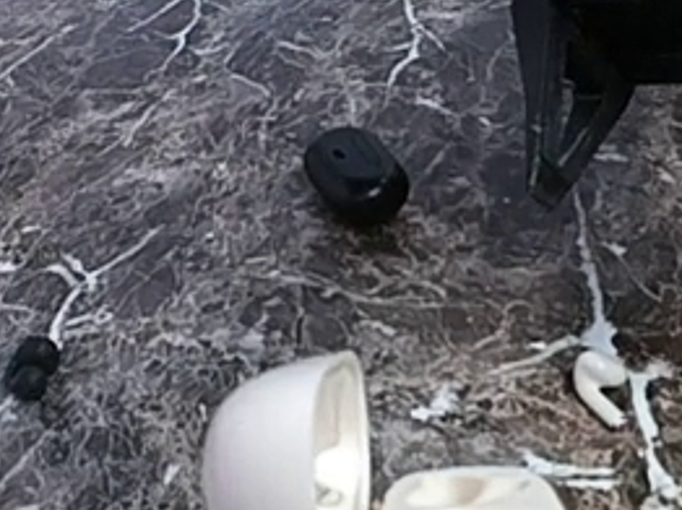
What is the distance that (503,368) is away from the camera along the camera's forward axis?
320 millimetres

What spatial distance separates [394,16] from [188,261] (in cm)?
28.8

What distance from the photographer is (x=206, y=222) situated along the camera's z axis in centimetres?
41.7

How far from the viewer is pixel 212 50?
579 millimetres

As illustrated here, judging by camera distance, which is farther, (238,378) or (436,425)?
(238,378)

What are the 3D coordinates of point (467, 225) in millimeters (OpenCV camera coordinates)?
(56, -13, 394)

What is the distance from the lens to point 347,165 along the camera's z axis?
402mm

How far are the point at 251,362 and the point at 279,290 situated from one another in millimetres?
44

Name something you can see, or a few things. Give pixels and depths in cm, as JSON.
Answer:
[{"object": "earbud", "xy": [589, 375], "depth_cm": 31.0}, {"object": "black case", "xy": [355, 178], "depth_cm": 39.5}]

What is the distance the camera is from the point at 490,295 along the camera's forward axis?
355mm

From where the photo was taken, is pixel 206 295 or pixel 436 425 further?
pixel 206 295

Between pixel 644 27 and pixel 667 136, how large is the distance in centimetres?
14.2

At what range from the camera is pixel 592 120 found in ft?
1.07

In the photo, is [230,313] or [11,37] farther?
[11,37]

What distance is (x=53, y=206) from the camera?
441mm

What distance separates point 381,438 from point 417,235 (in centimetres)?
11.9

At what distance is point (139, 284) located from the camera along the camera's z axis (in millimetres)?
381

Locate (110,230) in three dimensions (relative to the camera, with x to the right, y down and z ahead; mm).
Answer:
(-110, -11, 417)
